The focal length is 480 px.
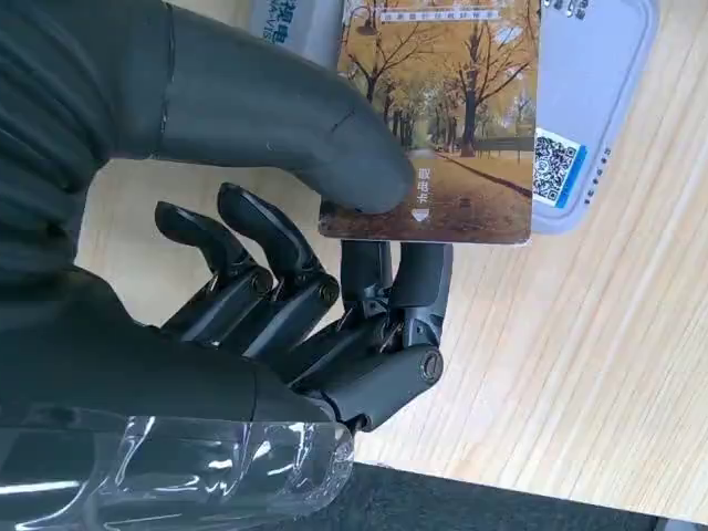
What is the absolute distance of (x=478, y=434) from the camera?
21.8cm

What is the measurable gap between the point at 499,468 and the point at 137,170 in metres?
0.203

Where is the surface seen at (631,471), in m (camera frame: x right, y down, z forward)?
(0.144, 0.108, 0.235)

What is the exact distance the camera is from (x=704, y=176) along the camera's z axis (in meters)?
0.191

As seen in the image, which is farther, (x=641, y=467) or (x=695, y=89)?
(x=641, y=467)

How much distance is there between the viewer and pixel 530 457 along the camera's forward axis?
224mm

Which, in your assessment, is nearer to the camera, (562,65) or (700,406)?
(562,65)

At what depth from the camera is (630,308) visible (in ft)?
0.678

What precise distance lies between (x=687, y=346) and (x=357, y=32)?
0.683 feet

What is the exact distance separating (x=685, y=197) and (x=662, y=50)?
6.2 centimetres

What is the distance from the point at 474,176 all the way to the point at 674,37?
127 mm

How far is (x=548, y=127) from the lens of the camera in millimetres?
155

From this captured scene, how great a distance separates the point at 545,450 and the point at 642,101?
16.4 cm

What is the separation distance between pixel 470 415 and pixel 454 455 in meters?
0.022

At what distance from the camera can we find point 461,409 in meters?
0.213

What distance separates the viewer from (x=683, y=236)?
198mm

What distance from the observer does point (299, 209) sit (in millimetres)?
189

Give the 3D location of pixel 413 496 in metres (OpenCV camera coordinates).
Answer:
(0.146, 0.565, 1.154)

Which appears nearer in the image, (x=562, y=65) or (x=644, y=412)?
(x=562, y=65)

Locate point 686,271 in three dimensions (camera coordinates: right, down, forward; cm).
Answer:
(15.2, 0.3, 20.4)

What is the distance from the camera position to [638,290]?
0.671 feet
